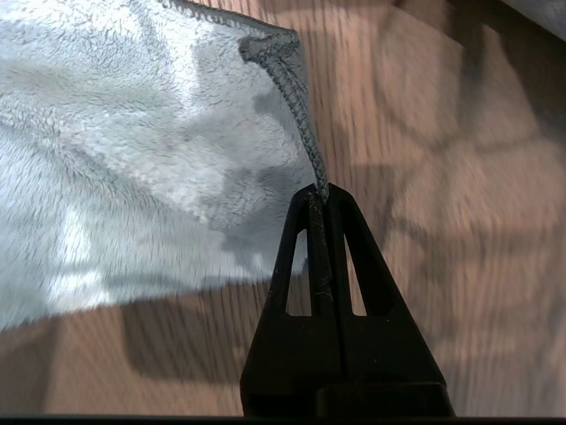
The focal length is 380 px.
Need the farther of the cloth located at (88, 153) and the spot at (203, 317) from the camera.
The spot at (203, 317)
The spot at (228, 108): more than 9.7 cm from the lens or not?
Yes
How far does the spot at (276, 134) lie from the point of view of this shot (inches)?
7 in
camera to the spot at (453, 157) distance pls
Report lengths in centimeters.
22 cm
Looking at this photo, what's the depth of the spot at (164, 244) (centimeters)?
20 cm
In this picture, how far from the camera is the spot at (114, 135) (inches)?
7 in
